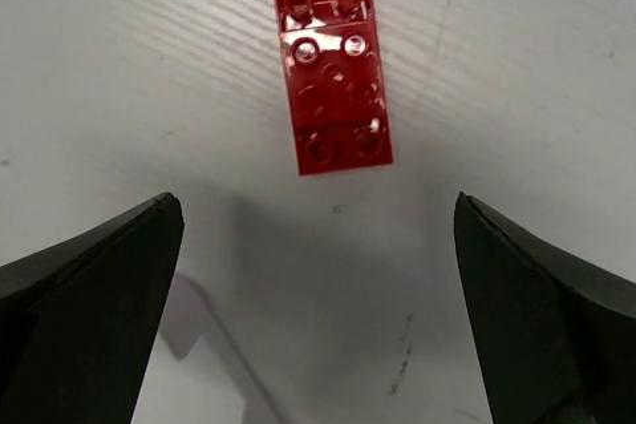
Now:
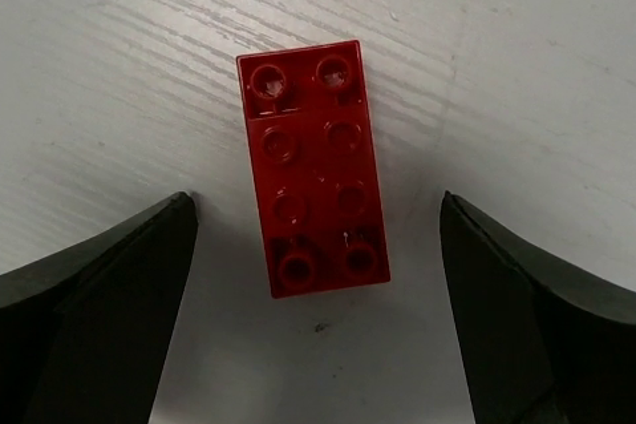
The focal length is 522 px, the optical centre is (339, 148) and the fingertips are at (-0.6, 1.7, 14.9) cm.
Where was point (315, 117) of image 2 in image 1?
[334, 30]
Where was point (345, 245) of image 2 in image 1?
[356, 136]
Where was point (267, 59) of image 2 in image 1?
out of view
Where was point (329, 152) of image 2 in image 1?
[345, 57]
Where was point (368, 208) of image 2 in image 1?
[375, 101]
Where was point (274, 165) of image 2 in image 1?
[301, 65]
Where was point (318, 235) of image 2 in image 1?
[334, 128]
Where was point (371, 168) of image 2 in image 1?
[378, 71]
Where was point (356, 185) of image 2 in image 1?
[366, 84]
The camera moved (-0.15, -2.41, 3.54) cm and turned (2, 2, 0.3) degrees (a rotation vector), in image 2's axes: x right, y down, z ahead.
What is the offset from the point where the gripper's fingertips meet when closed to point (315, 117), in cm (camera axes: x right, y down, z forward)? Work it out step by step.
In image 1: (334, 30)
Lens distortion: small
With the camera's turn undone = (334, 30) rotated by (-2, -2, -0.3) degrees = (315, 49)
Disparity in y = 49 − 117 = -68 px
Pixels from centre = 49 − 148 = -99 px
Depth = (focal length × move down − pixels from centre × move ahead) / disparity = (522 × (-2.41) − (-99) × 3.54) / (-68) = (-1258.02 − (-350.46)) / (-68) = -907.56 / (-68) = 13.3 cm
Right of the camera = (x − centre x) × depth / focal length = (315 − 339) × 13.3 / 522 = -0.6 cm
Down from the camera = (y − centre y) × depth / focal length = (117 − 148) × 13.3 / 522 = -0.8 cm
From the fingertips = (right, down, depth) − fingertips = (-0.6, -0.8, 13.3) − (-0.6, 1.7, 14.9) = (0.0, -2.5, -1.6) cm
Between the fingers? no
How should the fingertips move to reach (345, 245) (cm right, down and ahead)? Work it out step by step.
In image 1: (356, 136)
Lens distortion: small
With the camera's turn undone = (356, 136) rotated by (-2, -2, -0.3) degrees = (338, 154)
Disparity in y = 154 − 245 = -91 px
Pixels from centre = 154 − 148 = 6 px
Depth = (focal length × move down − pixels from centre × move ahead) / disparity = (522 × (-2.41) − 6 × 3.54) / (-91) = (-1258.02 − 21.24) / (-91) = -1279.26 / (-91) = 14.1 cm
Right of the camera = (x − centre x) × depth / focal length = (345 − 339) × 14.1 / 522 = 0.2 cm
Down from the camera = (y − centre y) × depth / focal length = (245 − 148) × 14.1 / 522 = 2.6 cm
From the fingertips = (right, down, depth) − fingertips = (0.2, 2.6, 14.1) − (-0.6, 1.7, 14.9) = (0.8, 0.9, -0.8) cm
Between the fingers? yes
